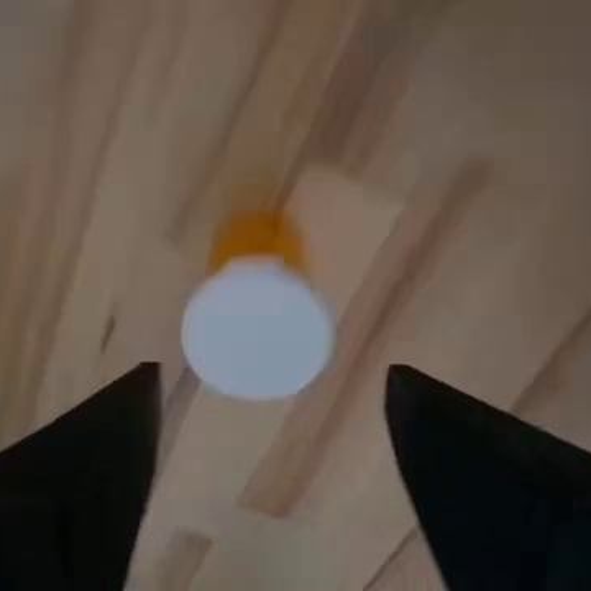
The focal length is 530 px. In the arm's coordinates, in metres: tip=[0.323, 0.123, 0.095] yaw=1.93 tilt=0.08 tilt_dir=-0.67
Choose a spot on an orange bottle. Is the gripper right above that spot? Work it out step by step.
Orange bottle: at (256, 320)
Where the gripper would land: (283, 313)
Gap right in the picture ≈ -0.007 m
Gap up in the picture ≈ -0.003 m
Picture right, in the arm's axes = (cos(yaw), sin(yaw)) = (cos(1.93), sin(1.93)) = (-0.352, 0.936)
Picture up, in the arm's axes = (-sin(yaw), cos(yaw)) = (-0.936, -0.352)
Move = gap right · picture right + gap up · picture up = -0.007 · (-0.352, 0.936) + (-0.003) · (-0.936, -0.352) = (0.005, -0.005) m
Goal = tip + move = (0.323, 0.123) + (0.005, -0.005) = (0.328, 0.118) m
Length of the move = √(0.005² + (-0.005)²) = 0.007 m
Lined up (within 0.02 m)? 0.007 < 0.02, so yes
